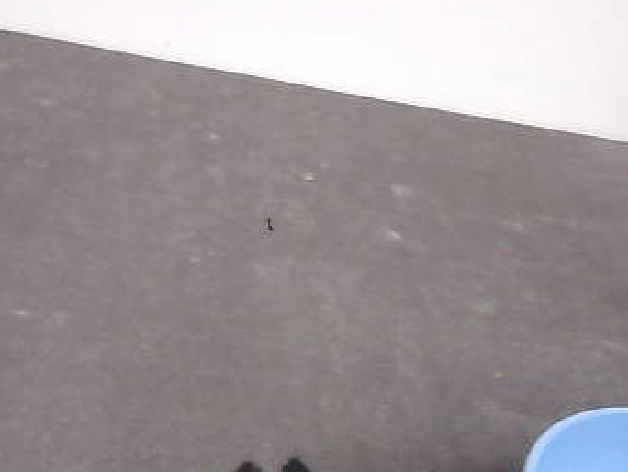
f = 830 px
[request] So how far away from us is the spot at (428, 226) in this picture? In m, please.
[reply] I'd estimate 0.530 m.
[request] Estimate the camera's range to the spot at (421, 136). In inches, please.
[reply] About 26.8 in from the camera.
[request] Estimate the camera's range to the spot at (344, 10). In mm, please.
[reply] Estimated at 708 mm.
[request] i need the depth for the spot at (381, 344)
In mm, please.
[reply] I'd say 398 mm.
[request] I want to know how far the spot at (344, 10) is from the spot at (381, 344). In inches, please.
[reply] Straight line: 15.4 in.
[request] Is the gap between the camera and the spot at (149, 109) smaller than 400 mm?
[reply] no
